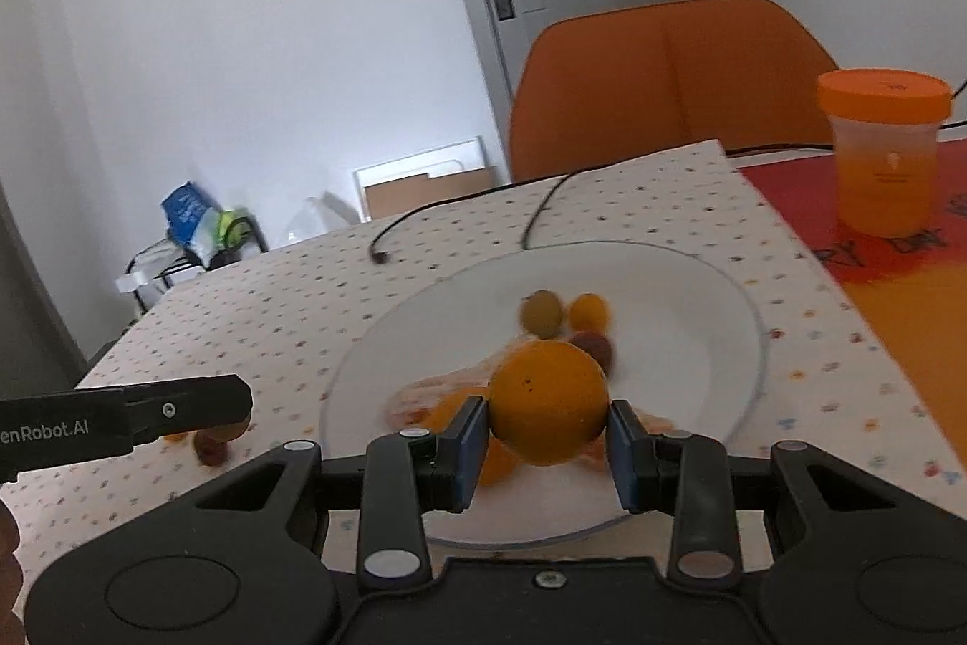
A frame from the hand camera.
From the white plate at column 688, row 334 to the frosted plastic cup at column 887, row 117 it is 19.5 centimeters.
The real-world width of the orange at column 549, row 402 is close to 3.0 centimeters.
From the lens, the frosted plastic cup at column 887, row 117 is about 27.9 centimeters away.
The depth of the white plate is 25.8 centimeters.
